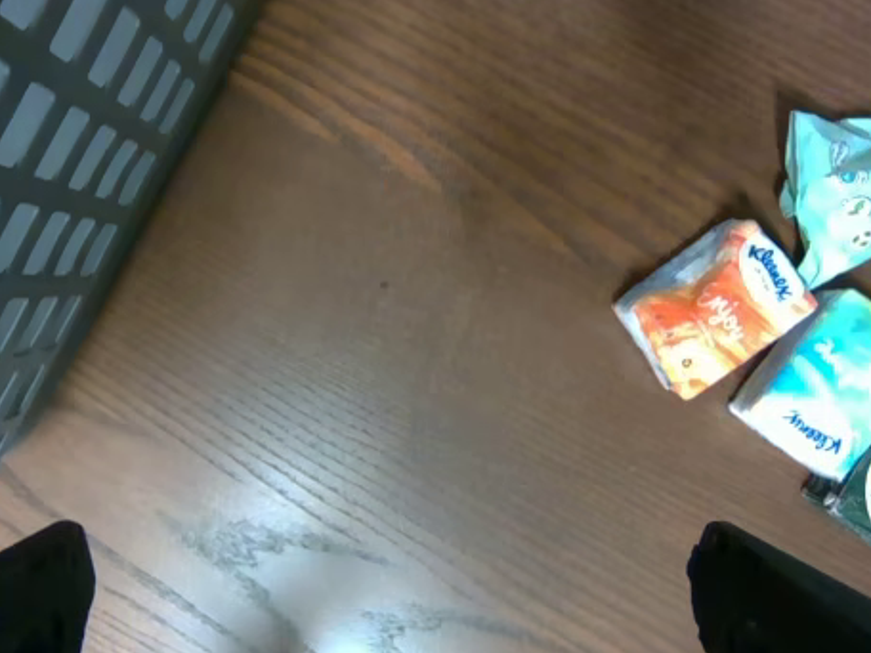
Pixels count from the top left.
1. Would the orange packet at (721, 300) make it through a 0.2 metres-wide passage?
yes
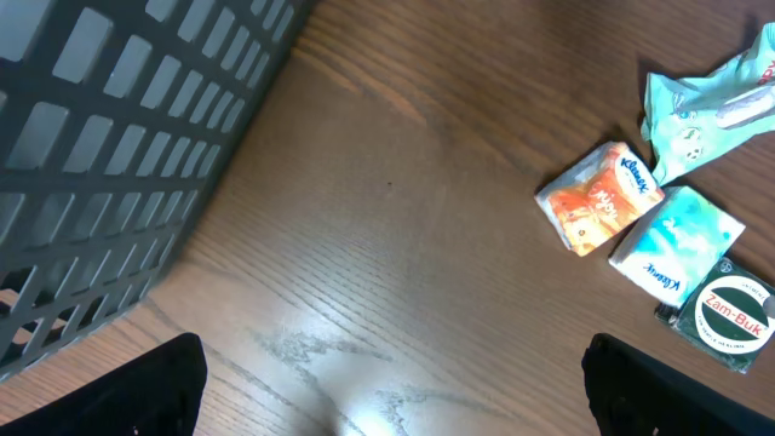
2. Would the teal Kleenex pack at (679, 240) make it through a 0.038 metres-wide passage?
no
